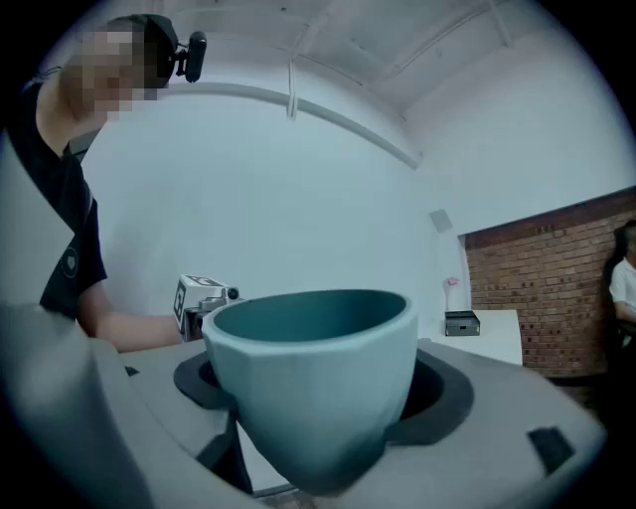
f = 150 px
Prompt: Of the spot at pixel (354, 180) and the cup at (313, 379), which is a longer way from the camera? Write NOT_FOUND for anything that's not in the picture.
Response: spot at pixel (354, 180)

